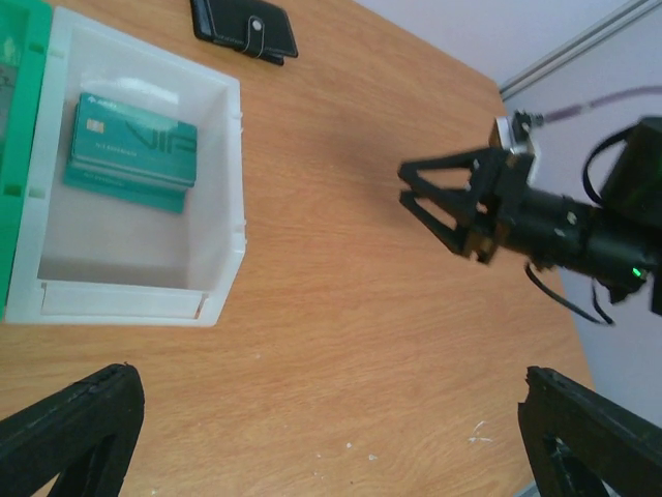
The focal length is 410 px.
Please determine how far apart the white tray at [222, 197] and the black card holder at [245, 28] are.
Approximately 0.235 m
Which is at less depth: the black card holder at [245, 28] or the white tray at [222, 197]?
The white tray
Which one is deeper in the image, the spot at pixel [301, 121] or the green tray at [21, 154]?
The spot at pixel [301, 121]
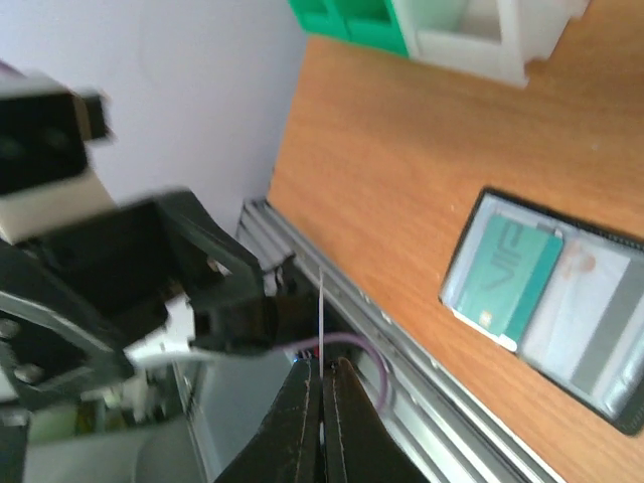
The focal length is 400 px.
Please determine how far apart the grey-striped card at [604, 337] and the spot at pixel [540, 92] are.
Approximately 0.172 m
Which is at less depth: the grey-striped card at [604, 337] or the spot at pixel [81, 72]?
The grey-striped card at [604, 337]
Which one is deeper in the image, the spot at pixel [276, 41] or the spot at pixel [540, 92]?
The spot at pixel [276, 41]
